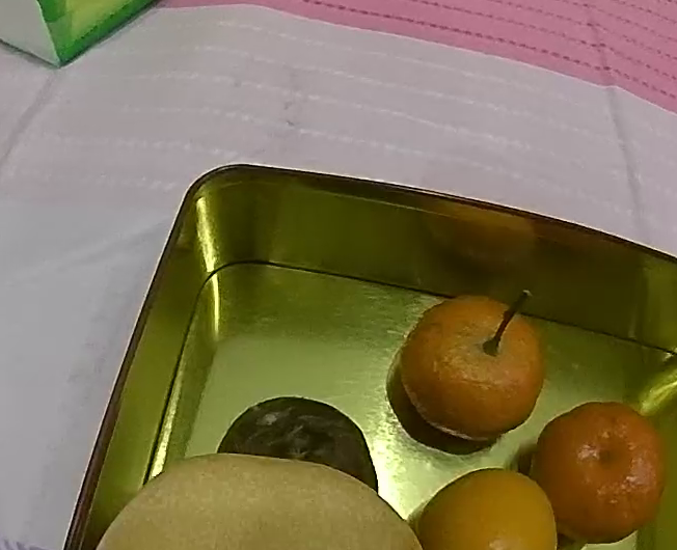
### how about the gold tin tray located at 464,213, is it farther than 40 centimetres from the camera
no

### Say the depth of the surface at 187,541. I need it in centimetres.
~8.7 centimetres

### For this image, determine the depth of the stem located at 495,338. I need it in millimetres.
~158 millimetres

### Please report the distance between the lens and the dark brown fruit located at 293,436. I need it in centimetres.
~14.7 centimetres

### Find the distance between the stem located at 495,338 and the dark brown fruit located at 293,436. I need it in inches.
~2.2 inches

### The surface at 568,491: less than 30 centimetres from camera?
yes

